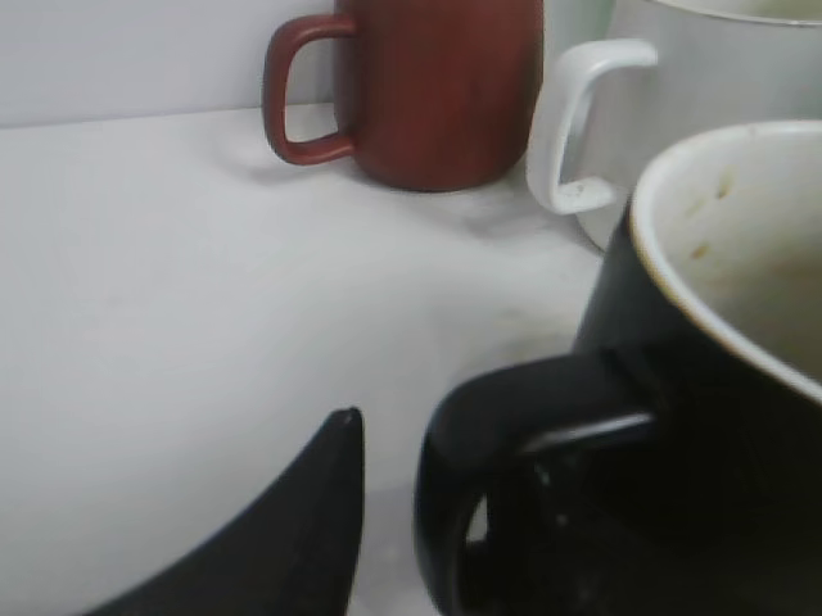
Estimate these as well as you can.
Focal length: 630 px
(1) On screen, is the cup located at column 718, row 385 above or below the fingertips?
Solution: The cup located at column 718, row 385 appears above the fingertips in the picture.
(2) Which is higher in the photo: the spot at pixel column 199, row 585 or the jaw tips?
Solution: In the photo, the jaw tips appear higher than the spot at pixel column 199, row 585.
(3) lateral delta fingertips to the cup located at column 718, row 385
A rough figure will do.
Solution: My estimate is 3 cm to the right.
